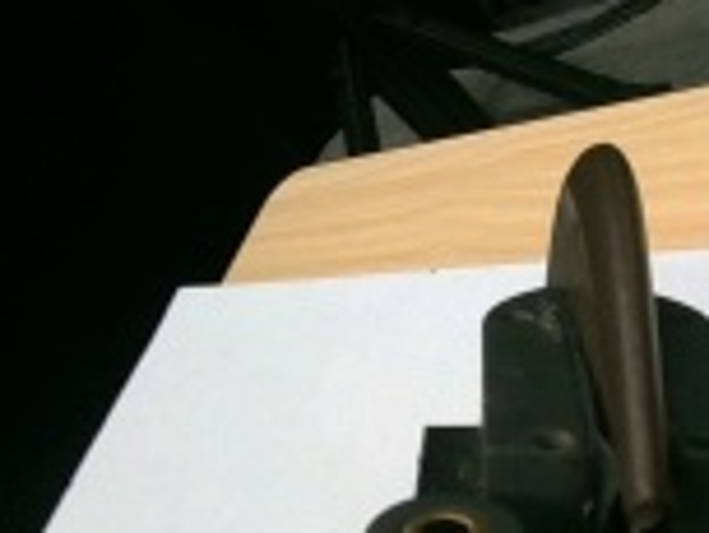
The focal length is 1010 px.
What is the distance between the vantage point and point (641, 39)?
1538mm

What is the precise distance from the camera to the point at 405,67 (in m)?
1.55

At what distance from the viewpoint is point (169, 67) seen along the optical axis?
1485 mm

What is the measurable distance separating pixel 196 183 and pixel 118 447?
1.00m

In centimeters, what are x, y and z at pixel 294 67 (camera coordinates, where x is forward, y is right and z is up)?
(165.0, -8.9, 31.6)

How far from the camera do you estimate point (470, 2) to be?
162.8 cm

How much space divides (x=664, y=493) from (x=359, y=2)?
1448mm

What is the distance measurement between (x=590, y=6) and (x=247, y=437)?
1.38 m

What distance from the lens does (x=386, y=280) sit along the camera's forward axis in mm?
445

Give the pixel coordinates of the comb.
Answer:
(614, 317)

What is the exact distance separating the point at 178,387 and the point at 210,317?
0.04 meters

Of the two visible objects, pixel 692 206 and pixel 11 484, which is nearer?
pixel 692 206

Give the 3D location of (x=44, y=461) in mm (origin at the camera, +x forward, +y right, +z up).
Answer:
(1267, -367, -236)

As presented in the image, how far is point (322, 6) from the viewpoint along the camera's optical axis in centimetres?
145.5

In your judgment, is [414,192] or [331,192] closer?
[414,192]

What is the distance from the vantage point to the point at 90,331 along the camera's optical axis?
4.379 feet

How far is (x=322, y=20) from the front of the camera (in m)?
1.48

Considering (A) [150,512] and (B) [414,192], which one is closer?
(A) [150,512]
